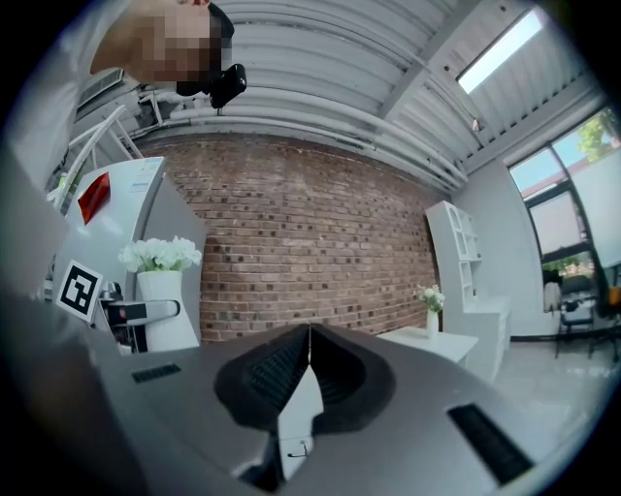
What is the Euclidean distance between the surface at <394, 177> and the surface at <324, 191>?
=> 1028 mm
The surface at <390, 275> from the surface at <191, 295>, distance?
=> 1368 mm
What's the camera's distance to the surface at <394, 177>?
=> 1522 mm
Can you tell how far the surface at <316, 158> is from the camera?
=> 1240 mm
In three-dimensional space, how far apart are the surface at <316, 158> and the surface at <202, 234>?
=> 1143 mm
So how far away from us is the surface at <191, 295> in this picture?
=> 585 mm
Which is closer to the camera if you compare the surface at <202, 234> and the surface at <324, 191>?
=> The surface at <202, 234>
